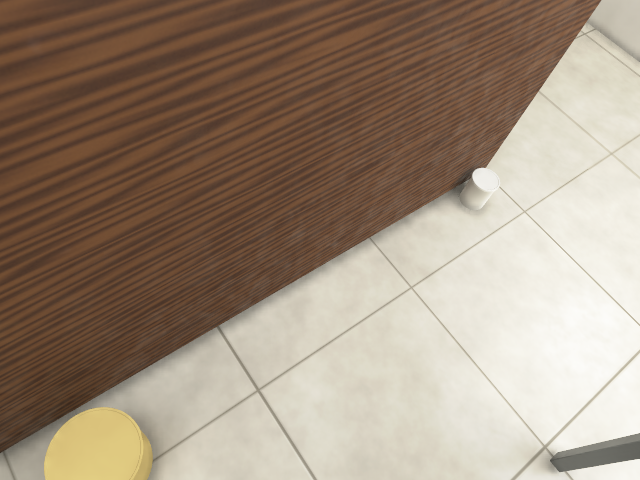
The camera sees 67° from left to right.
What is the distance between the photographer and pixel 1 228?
2.075 ft

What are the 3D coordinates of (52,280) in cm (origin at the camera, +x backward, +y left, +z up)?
(-78.1, 43.5, -6.6)

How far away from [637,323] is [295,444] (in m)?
1.245

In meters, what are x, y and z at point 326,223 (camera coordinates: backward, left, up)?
(-1.315, -0.018, 0.045)

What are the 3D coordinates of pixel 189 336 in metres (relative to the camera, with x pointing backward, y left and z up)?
(-1.343, 0.365, -0.270)

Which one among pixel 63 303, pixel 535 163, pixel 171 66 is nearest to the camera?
pixel 171 66

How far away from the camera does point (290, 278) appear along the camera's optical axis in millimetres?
1484

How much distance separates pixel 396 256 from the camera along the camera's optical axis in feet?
5.426

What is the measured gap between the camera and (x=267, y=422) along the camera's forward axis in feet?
4.325

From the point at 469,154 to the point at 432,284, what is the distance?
45.5cm

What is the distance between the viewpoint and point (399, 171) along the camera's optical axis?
1.347 metres

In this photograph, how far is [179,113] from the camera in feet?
2.191

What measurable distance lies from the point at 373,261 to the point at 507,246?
0.515 meters

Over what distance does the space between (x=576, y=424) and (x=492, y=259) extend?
0.574 meters

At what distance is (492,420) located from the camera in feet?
4.634

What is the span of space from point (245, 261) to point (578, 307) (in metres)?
1.188

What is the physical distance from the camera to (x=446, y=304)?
158.7 centimetres

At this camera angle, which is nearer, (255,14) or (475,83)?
(255,14)

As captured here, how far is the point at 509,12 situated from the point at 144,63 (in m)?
0.808

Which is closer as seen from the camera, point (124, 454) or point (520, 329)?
point (124, 454)

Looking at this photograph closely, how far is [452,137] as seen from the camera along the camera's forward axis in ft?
4.577

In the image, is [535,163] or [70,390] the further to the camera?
[535,163]

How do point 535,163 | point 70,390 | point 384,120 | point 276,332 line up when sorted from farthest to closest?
point 535,163, point 276,332, point 70,390, point 384,120
